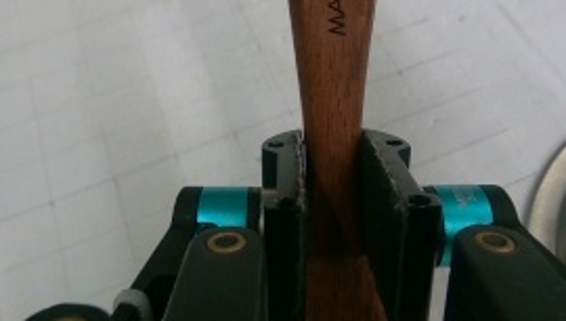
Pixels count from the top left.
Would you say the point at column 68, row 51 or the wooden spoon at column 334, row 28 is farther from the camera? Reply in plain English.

Comparing the wooden spoon at column 334, row 28 and the point at column 68, row 51, the more distant object is the point at column 68, row 51.

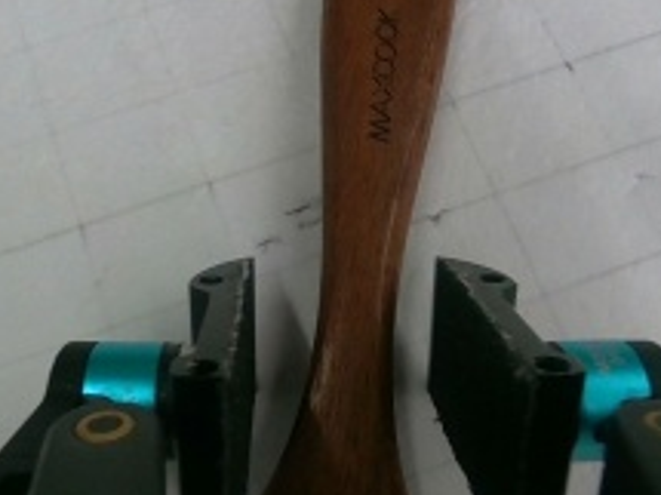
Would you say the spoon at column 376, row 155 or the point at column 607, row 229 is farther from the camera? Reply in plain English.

Comparing the point at column 607, row 229 and the spoon at column 376, row 155, the more distant object is the point at column 607, row 229.

